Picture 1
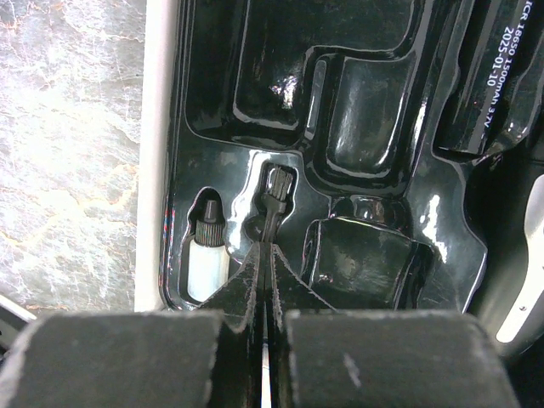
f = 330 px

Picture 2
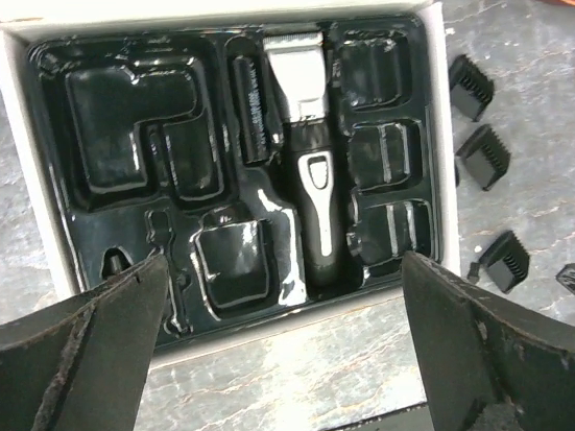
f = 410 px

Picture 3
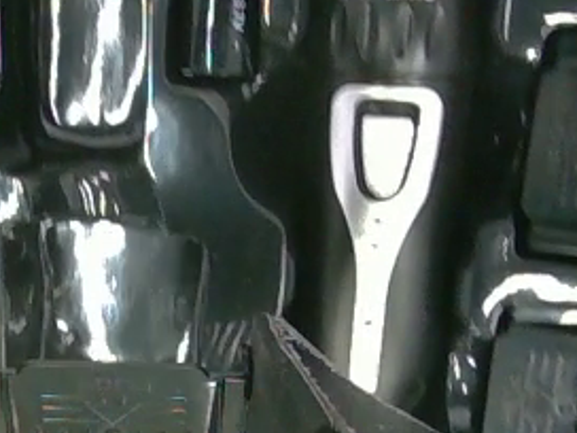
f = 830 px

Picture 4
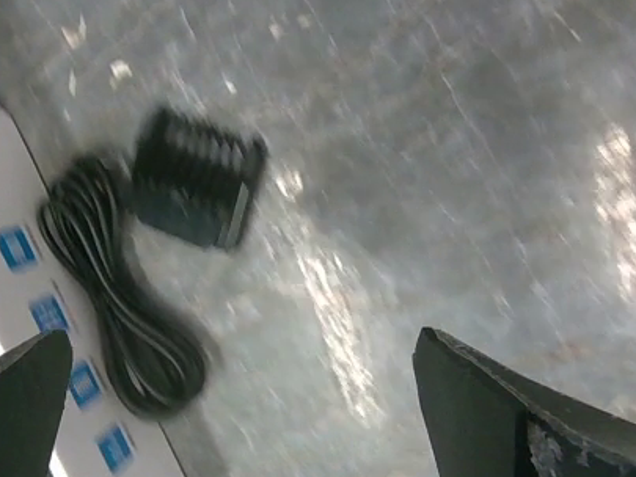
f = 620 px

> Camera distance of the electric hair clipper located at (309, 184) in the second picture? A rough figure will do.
28cm.
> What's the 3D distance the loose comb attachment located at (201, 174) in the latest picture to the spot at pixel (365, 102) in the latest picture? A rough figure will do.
6cm.
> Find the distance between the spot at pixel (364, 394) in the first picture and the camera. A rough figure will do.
3cm.
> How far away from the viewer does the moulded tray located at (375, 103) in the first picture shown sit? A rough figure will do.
16cm.
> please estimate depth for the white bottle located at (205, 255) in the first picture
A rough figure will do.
16cm.
